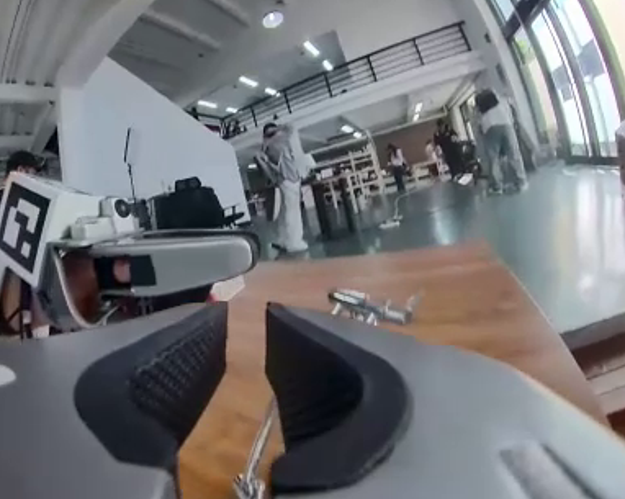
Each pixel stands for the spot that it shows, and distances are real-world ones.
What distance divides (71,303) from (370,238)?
3023mm

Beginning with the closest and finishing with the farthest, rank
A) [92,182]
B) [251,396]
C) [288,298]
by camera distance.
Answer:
[251,396] → [288,298] → [92,182]

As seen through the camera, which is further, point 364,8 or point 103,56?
point 364,8

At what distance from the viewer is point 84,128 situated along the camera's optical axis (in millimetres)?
1644

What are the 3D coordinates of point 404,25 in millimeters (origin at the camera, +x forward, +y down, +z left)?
(4433, -5140, -2622)

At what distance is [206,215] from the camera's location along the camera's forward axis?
325.7cm

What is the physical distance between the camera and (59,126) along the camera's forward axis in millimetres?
1426

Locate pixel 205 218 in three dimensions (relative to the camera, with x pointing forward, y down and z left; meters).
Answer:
(3.262, -0.398, 1.507)

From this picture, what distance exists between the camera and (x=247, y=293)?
0.837m

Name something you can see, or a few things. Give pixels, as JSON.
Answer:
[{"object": "bolted joint", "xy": [251, 473]}]

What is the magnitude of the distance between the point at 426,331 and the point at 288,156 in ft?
8.390

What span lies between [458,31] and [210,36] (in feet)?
21.988

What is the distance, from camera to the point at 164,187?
318.7 cm

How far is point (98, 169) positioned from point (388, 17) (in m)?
7.004

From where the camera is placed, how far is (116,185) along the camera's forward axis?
235.3cm

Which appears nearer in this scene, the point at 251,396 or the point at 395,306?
the point at 251,396

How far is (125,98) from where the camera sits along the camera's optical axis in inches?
99.20

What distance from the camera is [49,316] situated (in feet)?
0.348
